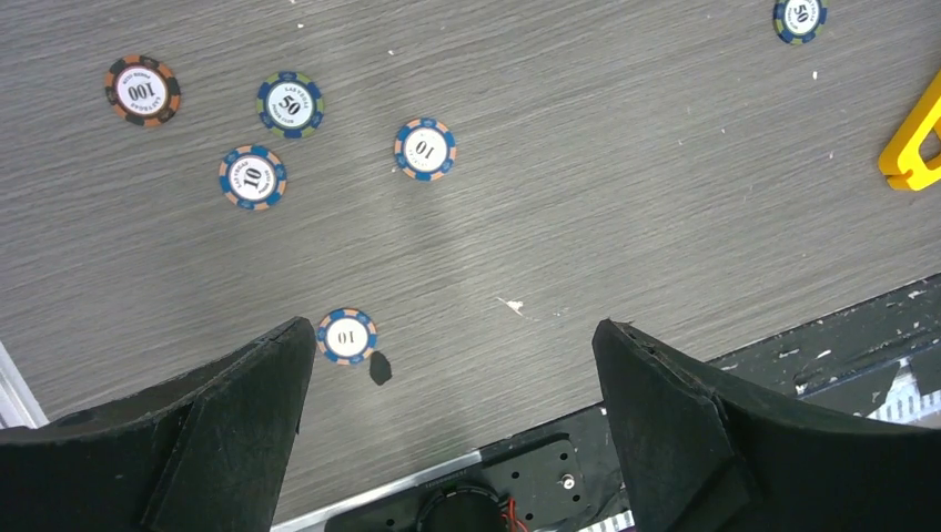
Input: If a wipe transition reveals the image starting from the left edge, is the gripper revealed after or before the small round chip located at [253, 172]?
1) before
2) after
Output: 2
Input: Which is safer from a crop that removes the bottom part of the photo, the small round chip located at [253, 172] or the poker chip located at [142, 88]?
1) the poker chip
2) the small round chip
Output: 1
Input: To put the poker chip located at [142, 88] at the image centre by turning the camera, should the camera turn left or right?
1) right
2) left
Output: 2
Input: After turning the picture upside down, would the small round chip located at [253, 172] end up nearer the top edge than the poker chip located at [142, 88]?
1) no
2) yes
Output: 2
